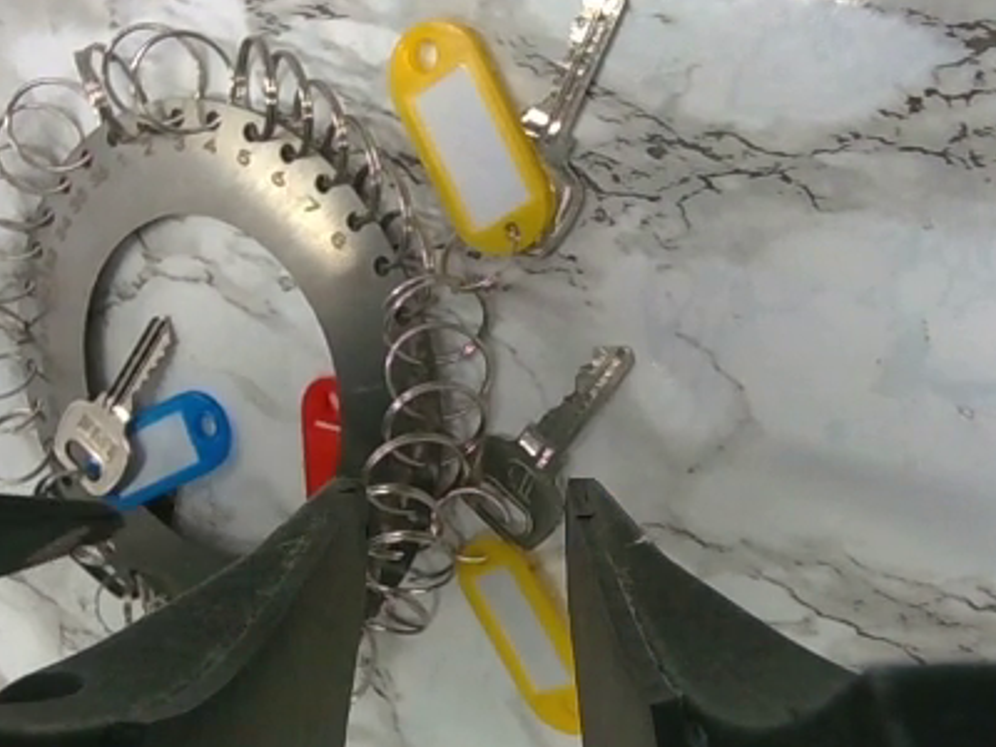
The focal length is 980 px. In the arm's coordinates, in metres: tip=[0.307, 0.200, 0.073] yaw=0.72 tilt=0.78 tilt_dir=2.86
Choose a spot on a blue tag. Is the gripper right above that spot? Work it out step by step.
Blue tag: at (183, 439)
Where the gripper would land: (607, 406)
Offset right in the image ≈ -0.118 m
Offset up in the image ≈ -0.022 m
Image right, in the arm's axes = (cos(yaw), sin(yaw)) = (cos(0.72), sin(0.72)) = (0.752, 0.659)
Image up, in the arm's axes = (-sin(yaw), cos(yaw)) = (-0.659, 0.752)
Move = offset right × image right + offset up × image up = -0.118 × (0.752, 0.659) + (-0.022) × (-0.659, 0.752) = (-0.074, -0.094) m
Target = tip + move = (0.307, 0.200) + (-0.074, -0.094) = (0.233, 0.106) m
Distance to move = √((-0.074)² + (-0.094)²) = 0.120 m
Lined up (within 0.02 m)? 0.120 ≥ 0.02, so no
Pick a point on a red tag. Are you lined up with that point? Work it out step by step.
Red tag: at (322, 404)
Where the gripper would land: (607, 406)
Offset right in the image ≈ -0.071 m
Offset up in the image ≈ -0.007 m
Image right, in the arm's axes = (cos(yaw), sin(yaw)) = (cos(0.72), sin(0.72)) = (0.752, 0.659)
Image up, in the arm's axes = (-sin(yaw), cos(yaw)) = (-0.659, 0.752)
Move = offset right × image right + offset up × image up = -0.071 × (0.752, 0.659) + (-0.007) × (-0.659, 0.752) = (-0.049, -0.052) m
Target = tip + move = (0.307, 0.200) + (-0.049, -0.052) = (0.258, 0.148) m
Distance to move = √((-0.049)² + (-0.052)²) = 0.071 m
Lined up (within 0.02 m)? 0.071 ≥ 0.02, so no
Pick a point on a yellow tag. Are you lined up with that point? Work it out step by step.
Yellow tag: at (486, 173)
Where the gripper would land: (607, 406)
Offset right in the image ≈ -0.025 m
Offset up in the image ≈ 0.047 m
Image right, in the arm's axes = (cos(yaw), sin(yaw)) = (cos(0.72), sin(0.72)) = (0.752, 0.659)
Image up, in the arm's axes = (-sin(yaw), cos(yaw)) = (-0.659, 0.752)
Move = offset right × image right + offset up × image up = -0.025 × (0.752, 0.659) + 0.047 × (-0.659, 0.752) = (-0.050, 0.019) m
Target = tip + move = (0.307, 0.200) + (-0.050, 0.019) = (0.257, 0.219) m
Distance to move = √((-0.050)² + 0.019²) = 0.053 m
Lined up (within 0.02 m)? 0.053 ≥ 0.02, so no
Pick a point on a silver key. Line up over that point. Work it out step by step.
Silver key: at (521, 464)
Where the gripper would land: (607, 406)
Offset right in the image ≈ -0.020 m
Offset up in the image ≈ -0.015 m
Image right, in the arm's axes = (cos(yaw), sin(yaw)) = (cos(0.72), sin(0.72)) = (0.752, 0.659)
Image up, in the arm's axes = (-sin(yaw), cos(yaw)) = (-0.659, 0.752)
Move = offset right × image right + offset up × image up = -0.020 × (0.752, 0.659) + (-0.015) × (-0.659, 0.752) = (-0.005, -0.024) m
Target = tip + move = (0.307, 0.200) + (-0.005, -0.024) = (0.302, 0.176) m
Distance to move = √((-0.005)² + (-0.024)²) = 0.025 m
Already lined up (within 0.02 m)? 0.025 ≥ 0.02, so no
